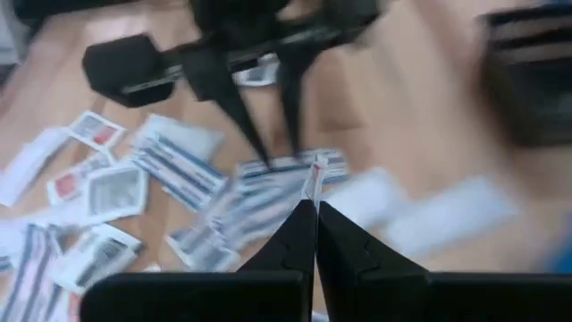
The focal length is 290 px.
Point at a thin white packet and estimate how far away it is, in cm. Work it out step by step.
Location: (471, 207)
Endpoints: (437, 195), (458, 240)
Size in the image = sqrt((458 - 437)^2 + (240 - 195)^2) = 50 px
Real size: about 3.3 cm
Distance from the camera = focal length * real size / size in the image = 290 * 3.3 / 50 = 19.1 cm
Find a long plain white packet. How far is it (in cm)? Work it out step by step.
Location: (368, 198)
Endpoints: (353, 177), (380, 222)
Size in the image = sqrt((380 - 353)^2 + (222 - 177)^2) = 52 px
Real size: about 4.0 cm
Distance from the camera = focal length * real size / size in the image = 290 * 4.0 / 52 = 22.3 cm
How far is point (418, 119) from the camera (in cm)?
24.8
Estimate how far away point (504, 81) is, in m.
0.22
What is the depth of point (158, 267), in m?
0.20
